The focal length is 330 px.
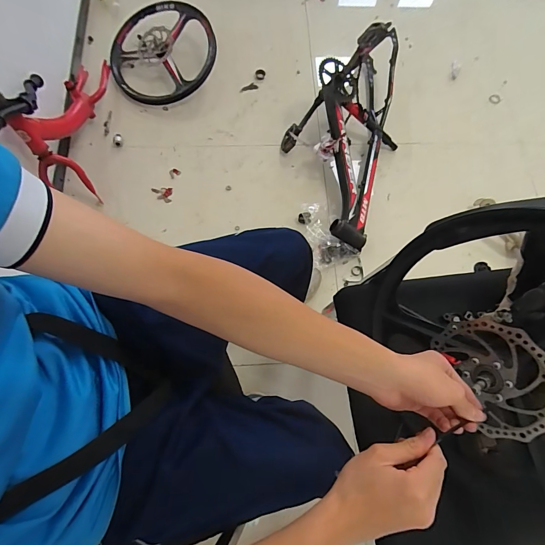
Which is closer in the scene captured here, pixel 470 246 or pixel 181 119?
pixel 470 246

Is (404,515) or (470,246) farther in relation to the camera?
(470,246)

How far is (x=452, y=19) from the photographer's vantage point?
1.477m

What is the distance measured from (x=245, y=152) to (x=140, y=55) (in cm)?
55.3

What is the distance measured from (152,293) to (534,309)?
44.4cm

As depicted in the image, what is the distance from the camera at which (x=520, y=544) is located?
20.13 inches

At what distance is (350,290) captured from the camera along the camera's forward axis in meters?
0.710

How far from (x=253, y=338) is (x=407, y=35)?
1.724 meters

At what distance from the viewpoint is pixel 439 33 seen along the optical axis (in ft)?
4.896

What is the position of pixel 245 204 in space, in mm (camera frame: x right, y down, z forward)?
(-94, -243, 1208)

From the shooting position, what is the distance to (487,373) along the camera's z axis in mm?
414

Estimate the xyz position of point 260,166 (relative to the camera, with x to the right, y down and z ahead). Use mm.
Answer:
(-44, -398, 1277)

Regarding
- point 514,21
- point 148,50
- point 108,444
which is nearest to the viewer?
point 108,444

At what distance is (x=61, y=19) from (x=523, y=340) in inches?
70.71

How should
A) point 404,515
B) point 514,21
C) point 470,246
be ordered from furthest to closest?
point 514,21 → point 470,246 → point 404,515

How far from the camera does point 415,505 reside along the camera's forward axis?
284 millimetres

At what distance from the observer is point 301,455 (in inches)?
18.05

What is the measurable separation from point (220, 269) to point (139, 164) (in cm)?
108.8

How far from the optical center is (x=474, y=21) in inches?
57.39

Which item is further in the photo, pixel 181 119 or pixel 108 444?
pixel 181 119

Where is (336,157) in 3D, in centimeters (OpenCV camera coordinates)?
(22.4, -40.0, 116.7)

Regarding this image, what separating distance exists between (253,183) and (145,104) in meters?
0.543

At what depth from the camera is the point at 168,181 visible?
4.020 feet
